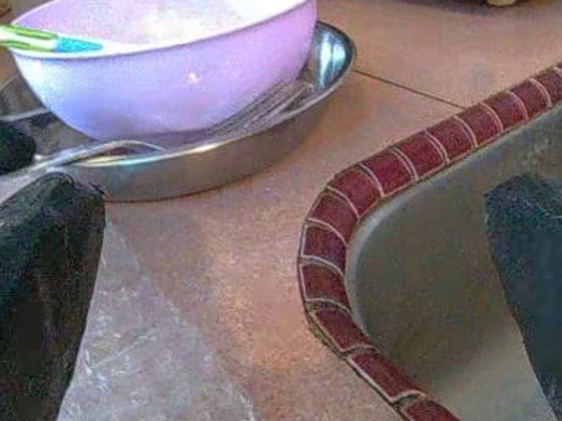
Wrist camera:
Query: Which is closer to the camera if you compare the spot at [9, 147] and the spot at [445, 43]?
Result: The spot at [9, 147].
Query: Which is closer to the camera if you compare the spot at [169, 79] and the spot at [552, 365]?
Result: The spot at [552, 365].
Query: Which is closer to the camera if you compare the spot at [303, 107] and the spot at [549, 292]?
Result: The spot at [549, 292].
